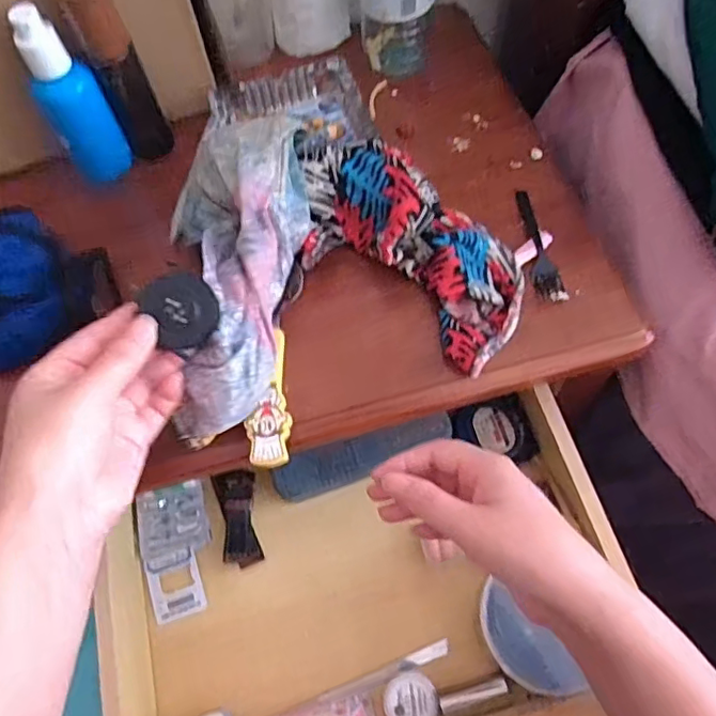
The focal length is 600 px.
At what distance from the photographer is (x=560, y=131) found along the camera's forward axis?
56.2 centimetres

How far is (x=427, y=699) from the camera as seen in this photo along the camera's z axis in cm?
44.7

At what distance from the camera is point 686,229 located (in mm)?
462

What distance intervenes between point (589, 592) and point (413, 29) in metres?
0.457

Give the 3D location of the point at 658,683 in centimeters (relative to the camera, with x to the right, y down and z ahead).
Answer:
(13.9, 15.0, 27.7)

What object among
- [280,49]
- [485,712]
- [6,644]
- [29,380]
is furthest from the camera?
[280,49]

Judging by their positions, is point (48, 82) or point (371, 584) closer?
point (48, 82)

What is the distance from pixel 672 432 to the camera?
0.499m

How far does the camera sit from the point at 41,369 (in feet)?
1.060

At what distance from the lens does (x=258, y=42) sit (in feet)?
1.862

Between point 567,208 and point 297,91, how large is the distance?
0.248 m

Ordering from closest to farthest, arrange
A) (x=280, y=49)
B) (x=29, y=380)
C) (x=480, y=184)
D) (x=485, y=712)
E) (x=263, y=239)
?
1. (x=29, y=380)
2. (x=263, y=239)
3. (x=485, y=712)
4. (x=480, y=184)
5. (x=280, y=49)

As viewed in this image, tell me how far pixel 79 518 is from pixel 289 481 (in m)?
0.235

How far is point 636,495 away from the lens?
593 mm

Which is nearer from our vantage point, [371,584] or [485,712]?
[485,712]

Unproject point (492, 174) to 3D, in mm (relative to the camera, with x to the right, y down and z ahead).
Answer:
(109, -149, 489)

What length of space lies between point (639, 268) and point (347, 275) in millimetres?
240

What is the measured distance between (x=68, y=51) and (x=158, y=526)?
37.2 cm

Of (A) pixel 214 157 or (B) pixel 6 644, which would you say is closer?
(B) pixel 6 644

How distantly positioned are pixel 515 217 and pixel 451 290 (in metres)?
0.102

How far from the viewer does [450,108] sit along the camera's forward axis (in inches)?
20.82

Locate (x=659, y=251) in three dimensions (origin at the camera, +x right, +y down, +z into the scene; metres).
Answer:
(0.239, -0.084, 0.475)

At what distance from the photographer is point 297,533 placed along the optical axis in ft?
1.670
